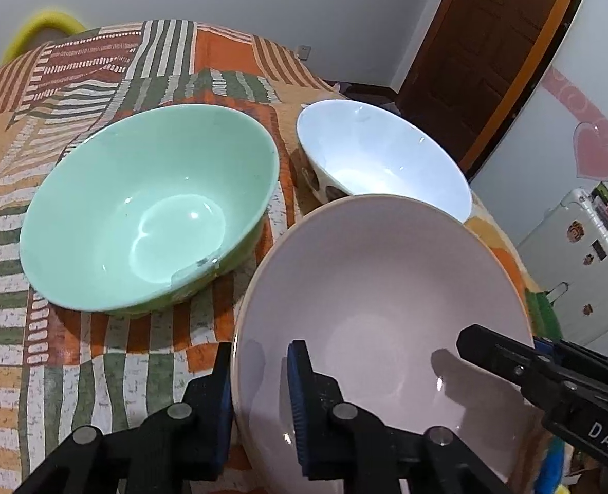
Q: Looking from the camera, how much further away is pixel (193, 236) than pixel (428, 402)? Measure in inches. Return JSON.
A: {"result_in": 1.0}
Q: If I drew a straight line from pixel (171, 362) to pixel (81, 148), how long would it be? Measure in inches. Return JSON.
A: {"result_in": 5.6}
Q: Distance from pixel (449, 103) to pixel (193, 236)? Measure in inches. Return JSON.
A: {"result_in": 78.8}
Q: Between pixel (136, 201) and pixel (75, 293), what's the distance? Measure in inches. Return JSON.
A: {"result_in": 3.3}
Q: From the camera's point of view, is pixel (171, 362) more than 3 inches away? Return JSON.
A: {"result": true}
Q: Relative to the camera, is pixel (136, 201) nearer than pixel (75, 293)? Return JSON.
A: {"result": false}
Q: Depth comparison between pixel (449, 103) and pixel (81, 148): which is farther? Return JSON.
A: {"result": "pixel (449, 103)"}
